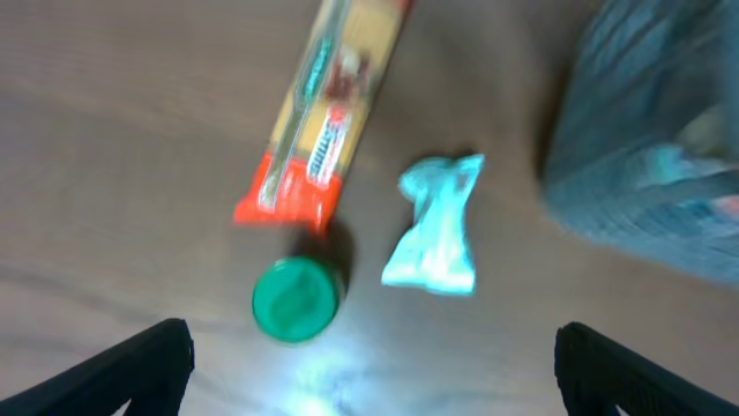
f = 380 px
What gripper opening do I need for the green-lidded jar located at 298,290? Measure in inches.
Around 2.6 in, I'd say.
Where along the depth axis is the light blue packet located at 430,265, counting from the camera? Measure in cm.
The light blue packet located at 430,265 sits about 33.7 cm away.
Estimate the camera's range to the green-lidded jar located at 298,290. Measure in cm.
Depth: 29.2 cm.
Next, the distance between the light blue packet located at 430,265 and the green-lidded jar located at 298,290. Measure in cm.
Straight line: 11.9 cm.
